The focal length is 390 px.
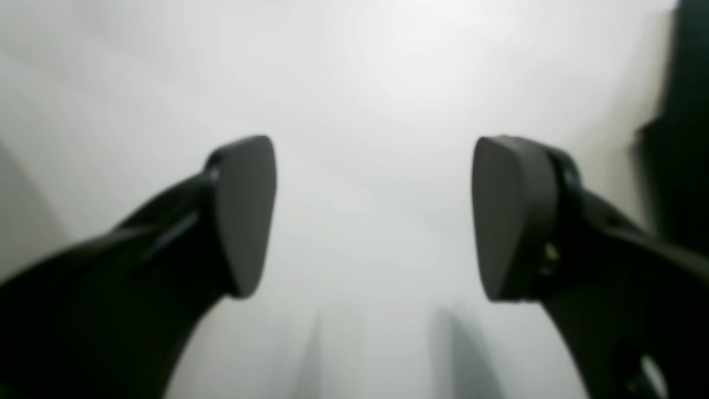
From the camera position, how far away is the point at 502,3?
188mm

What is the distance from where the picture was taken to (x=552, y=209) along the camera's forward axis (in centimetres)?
7.5

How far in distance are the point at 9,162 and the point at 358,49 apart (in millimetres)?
211

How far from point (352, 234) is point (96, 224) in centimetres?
13.9

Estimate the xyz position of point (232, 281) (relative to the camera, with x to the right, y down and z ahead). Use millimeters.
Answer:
(-27, 18, 89)

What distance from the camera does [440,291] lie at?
176 millimetres

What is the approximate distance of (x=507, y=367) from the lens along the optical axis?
0.166m

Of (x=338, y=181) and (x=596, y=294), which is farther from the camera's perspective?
(x=338, y=181)

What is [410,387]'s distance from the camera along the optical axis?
0.173 meters

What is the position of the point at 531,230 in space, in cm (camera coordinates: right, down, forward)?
(3.6, 0.6, 7.6)

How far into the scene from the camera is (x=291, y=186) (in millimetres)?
197

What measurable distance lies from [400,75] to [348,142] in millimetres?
43

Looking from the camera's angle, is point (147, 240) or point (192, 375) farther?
point (192, 375)

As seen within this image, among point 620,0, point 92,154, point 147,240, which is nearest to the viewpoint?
point 147,240

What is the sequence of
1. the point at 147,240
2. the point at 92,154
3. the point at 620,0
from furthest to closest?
1. the point at 92,154
2. the point at 620,0
3. the point at 147,240

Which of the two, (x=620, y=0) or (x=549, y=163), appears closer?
(x=549, y=163)

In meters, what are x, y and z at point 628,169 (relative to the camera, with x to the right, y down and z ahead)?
(0.124, -0.013, 0.166)

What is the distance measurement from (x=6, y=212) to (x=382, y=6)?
23.9 centimetres

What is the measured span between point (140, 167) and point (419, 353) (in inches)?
6.80

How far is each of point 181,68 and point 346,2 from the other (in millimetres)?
99

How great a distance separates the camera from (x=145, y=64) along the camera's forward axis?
0.735ft

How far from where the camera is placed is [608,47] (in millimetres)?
176

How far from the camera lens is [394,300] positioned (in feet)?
0.588
